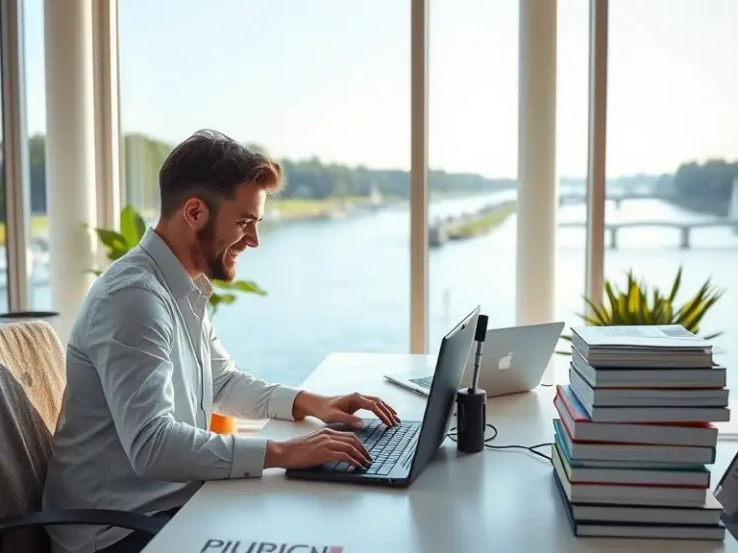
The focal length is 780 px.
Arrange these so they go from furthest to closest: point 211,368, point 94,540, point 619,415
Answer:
1. point 211,368
2. point 94,540
3. point 619,415

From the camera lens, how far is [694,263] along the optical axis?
157 inches

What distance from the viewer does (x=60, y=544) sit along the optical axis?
155 centimetres

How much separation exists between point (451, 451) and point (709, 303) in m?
2.12

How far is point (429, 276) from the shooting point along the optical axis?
4014 mm

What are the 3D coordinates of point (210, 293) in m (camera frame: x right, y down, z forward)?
(-0.38, 0.04, 1.88)

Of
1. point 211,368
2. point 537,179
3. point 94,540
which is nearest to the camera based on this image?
point 94,540

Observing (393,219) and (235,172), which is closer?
(235,172)

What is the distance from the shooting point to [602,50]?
12.3ft

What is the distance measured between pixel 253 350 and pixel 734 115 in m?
2.69

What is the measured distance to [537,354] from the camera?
7.20ft

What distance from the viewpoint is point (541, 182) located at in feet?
12.5

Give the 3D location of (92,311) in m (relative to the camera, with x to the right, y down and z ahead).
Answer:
(-0.56, 0.07, 1.58)

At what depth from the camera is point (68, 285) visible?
3904 millimetres

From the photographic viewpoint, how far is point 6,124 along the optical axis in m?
3.76

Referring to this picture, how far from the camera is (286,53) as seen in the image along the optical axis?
3.99 m

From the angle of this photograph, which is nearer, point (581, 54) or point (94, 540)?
point (94, 540)

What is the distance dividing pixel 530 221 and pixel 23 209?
2507 millimetres

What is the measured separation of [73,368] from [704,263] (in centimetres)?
330

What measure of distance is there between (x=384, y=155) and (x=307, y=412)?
2.26 meters

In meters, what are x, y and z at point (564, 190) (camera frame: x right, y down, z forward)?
(0.96, -0.42, 3.89)

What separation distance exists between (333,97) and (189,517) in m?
3.00

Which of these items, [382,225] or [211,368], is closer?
[211,368]
